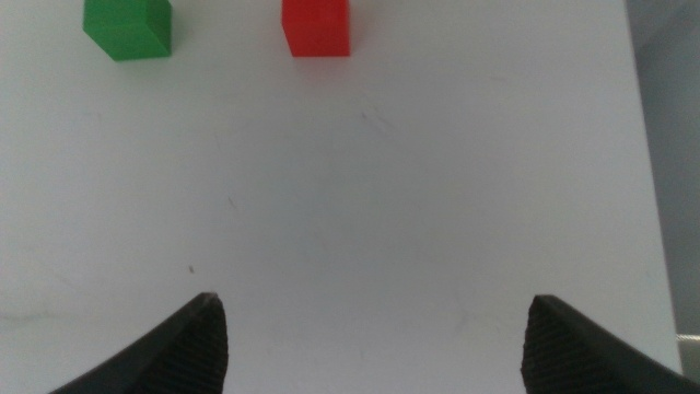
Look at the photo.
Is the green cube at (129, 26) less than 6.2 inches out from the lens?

no

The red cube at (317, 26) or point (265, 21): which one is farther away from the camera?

point (265, 21)

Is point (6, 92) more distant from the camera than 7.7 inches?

yes

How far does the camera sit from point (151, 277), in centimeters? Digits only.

39.6

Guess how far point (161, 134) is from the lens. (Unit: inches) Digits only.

16.6

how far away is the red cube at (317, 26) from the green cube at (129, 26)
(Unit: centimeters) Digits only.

14.8

